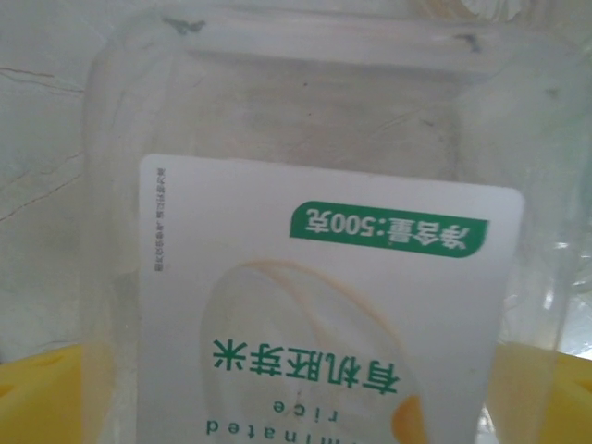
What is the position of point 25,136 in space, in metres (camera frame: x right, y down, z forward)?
(-0.085, -0.028, 0.115)

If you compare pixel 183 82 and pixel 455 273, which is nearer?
pixel 455 273

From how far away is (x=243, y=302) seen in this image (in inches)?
2.41

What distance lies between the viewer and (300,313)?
60mm

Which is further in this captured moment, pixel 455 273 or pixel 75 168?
pixel 75 168

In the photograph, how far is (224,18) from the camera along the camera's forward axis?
4.12 inches

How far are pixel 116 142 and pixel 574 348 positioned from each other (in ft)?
0.51

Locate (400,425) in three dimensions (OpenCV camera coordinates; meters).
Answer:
(0.019, 0.036, 0.063)

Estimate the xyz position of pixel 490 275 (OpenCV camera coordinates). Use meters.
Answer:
(0.032, 0.008, 0.057)

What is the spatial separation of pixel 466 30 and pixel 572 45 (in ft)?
0.09

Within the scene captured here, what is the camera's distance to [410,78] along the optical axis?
0.337 feet

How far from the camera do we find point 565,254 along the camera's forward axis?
10.6 centimetres

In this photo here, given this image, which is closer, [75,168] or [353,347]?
[353,347]

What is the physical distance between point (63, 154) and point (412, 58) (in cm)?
11.0

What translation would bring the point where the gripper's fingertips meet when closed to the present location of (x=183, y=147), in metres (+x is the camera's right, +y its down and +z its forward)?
(-0.034, -0.058, 0.018)

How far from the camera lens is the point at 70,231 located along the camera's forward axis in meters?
0.12

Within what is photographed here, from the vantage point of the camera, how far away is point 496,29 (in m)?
0.10

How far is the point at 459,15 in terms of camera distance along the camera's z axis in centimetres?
9.9

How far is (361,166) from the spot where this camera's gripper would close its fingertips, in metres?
0.06

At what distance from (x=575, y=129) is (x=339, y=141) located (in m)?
0.07

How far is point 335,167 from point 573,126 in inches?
2.66

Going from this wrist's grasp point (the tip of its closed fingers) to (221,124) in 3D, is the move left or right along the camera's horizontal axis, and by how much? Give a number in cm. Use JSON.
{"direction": "left", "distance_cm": 2.2}

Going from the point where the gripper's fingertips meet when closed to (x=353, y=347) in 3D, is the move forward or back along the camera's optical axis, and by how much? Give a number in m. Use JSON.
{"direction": "back", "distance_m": 0.032}

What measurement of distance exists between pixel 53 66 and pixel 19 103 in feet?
0.05

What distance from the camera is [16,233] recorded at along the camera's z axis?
0.12 m
